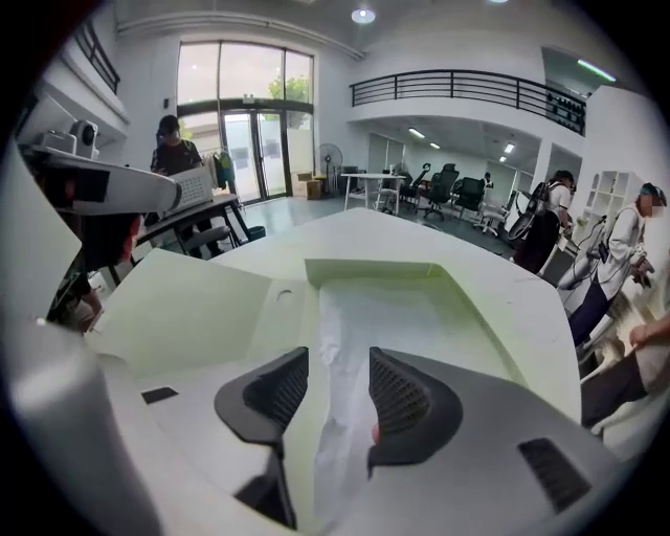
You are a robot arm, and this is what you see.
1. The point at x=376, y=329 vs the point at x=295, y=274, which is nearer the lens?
The point at x=376, y=329 is the nearer one.
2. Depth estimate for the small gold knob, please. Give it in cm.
I can't spot any small gold knob.
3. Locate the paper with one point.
x=367, y=313
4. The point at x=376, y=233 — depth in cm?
40.4 cm from the camera.
